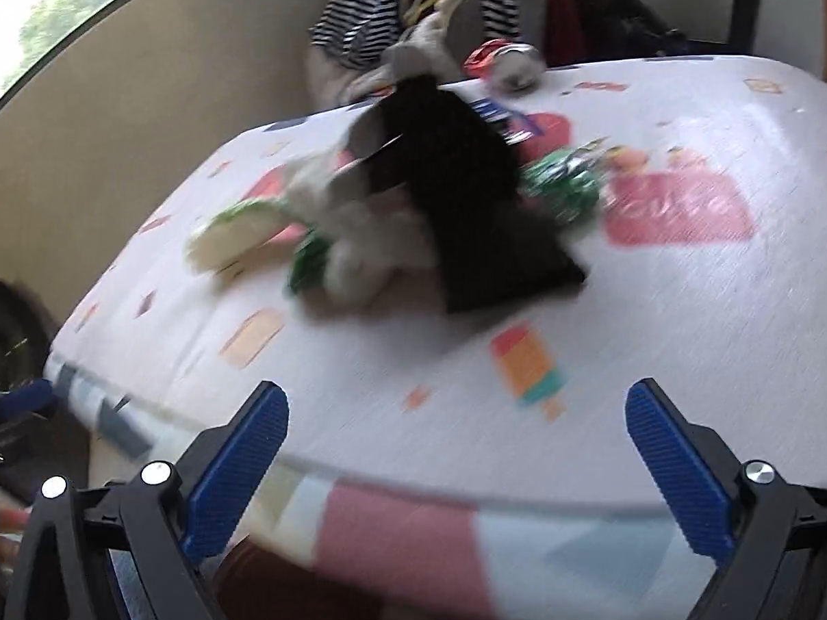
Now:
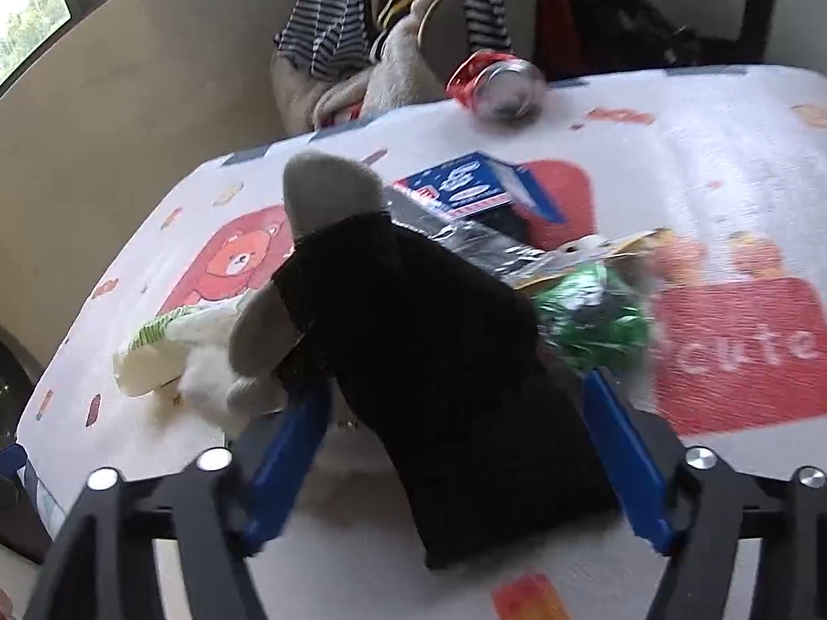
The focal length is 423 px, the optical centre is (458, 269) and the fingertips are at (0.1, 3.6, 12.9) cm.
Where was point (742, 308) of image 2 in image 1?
[672, 186]
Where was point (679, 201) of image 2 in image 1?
[636, 132]
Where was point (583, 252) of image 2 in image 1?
[558, 152]
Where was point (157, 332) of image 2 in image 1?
[233, 214]
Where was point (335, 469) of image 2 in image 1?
[382, 266]
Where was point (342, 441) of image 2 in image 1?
[392, 241]
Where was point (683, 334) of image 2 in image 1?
[626, 199]
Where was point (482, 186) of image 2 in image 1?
[493, 111]
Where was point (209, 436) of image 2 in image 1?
[270, 287]
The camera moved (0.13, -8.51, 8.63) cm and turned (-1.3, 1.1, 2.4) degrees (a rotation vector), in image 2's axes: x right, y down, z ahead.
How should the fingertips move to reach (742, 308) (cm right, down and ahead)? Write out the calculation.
Match in image 1: (672, 186)
Lens distortion: too large to triangulate
Depth by eye ~ 16.5 cm
Right of the camera ~ 13.3 cm
Down from the camera ~ 1.9 cm
From the fingertips = (right, down, depth) - fingertips = (13.3, 1.9, 16.5) - (0.1, 3.6, 12.9) = (13.2, -1.7, 3.6) cm
Between the fingers? no
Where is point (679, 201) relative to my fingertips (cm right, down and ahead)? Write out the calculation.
Match in image 1: (636, 132)
Lens distortion: too large to triangulate
Depth by eye ~ 23.0 cm
Right of the camera ~ 13.4 cm
Down from the camera ~ -4.1 cm
From the fingertips = (right, down, depth) - fingertips = (13.4, -4.1, 23.0) - (0.1, 3.6, 12.9) = (13.3, -7.7, 10.1) cm
Between the fingers? no
